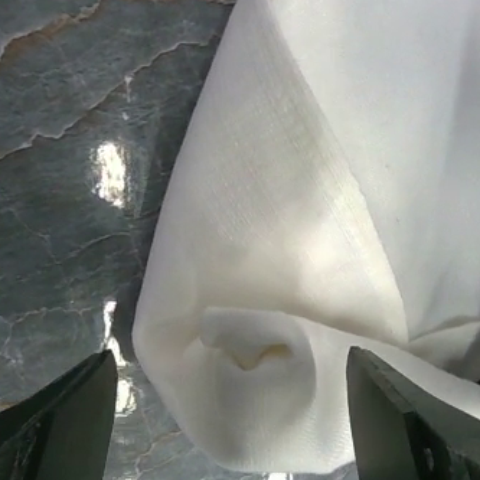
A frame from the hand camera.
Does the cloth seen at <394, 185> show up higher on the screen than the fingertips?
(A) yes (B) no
A
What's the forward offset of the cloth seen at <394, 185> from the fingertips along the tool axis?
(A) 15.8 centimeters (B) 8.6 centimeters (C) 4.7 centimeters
B
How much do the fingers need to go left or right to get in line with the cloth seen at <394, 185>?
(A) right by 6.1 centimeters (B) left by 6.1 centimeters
A
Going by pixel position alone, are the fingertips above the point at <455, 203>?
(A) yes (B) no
B
